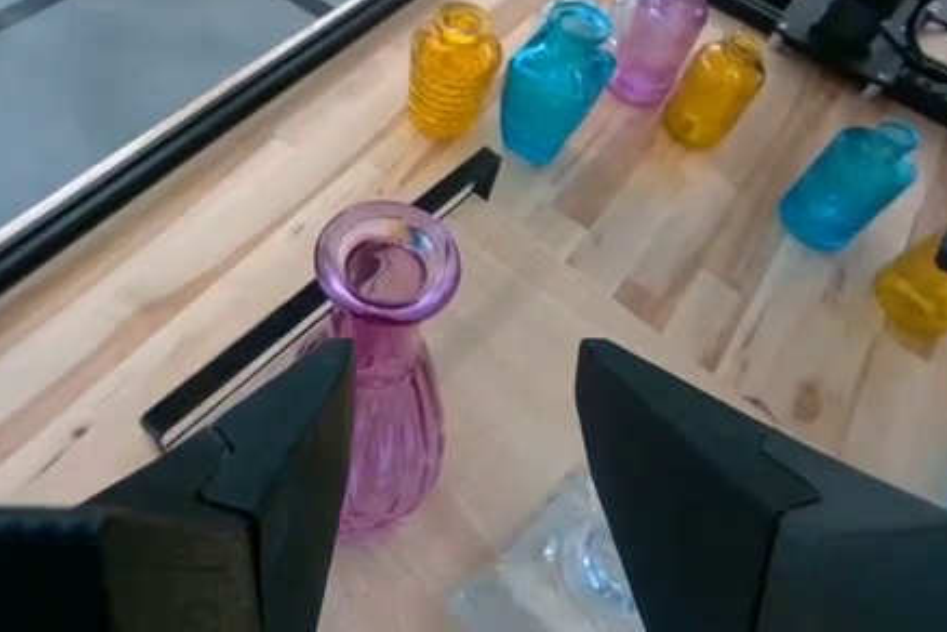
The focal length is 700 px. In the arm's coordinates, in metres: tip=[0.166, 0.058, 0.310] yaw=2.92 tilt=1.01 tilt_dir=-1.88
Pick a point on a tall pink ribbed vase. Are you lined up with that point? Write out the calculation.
Tall pink ribbed vase: at (388, 249)
Going straight down, the gripper lands at: (375, 604)
Gap right in the image ≈ -0.011 m
Gap up in the image ≈ 0.054 m
Image right, in the arm's axes = (cos(yaw), sin(yaw)) = (cos(2.92), sin(2.92)) = (-0.976, 0.220)
Image up, in the arm's axes = (-sin(yaw), cos(yaw)) = (-0.220, -0.976)
Move = gap right × image right + gap up × image up = -0.011 × (-0.976, 0.220) + 0.054 × (-0.220, -0.976) = (-0.001, -0.055) m
New position = tip + move = (0.166, 0.058) + (-0.001, -0.055) = (0.165, 0.003) m
Distance to move = √((-0.001)² + (-0.055)²) = 0.055 m
Lined up (within 0.02 m)? 0.055 ≥ 0.02, so no
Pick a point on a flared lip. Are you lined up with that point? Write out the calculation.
Flared lip: at (362, 213)
Going straight down, the gripper lands at: (375, 604)
Gap right in the image ≈ -0.018 m
Gap up in the image ≈ 0.062 m
Image right, in the arm's axes = (cos(yaw), sin(yaw)) = (cos(2.92), sin(2.92)) = (-0.976, 0.220)
Image up, in the arm's axes = (-sin(yaw), cos(yaw)) = (-0.220, -0.976)
Move = gap right × image right + gap up × image up = -0.018 × (-0.976, 0.220) + 0.062 × (-0.220, -0.976) = (0.004, -0.064) m
New position = tip + move = (0.166, 0.058) + (0.004, -0.064) = (0.170, -0.006) m
Distance to move = √(0.004² + (-0.064)²) = 0.064 m
Lined up (within 0.02 m)? 0.064 ≥ 0.02, so no
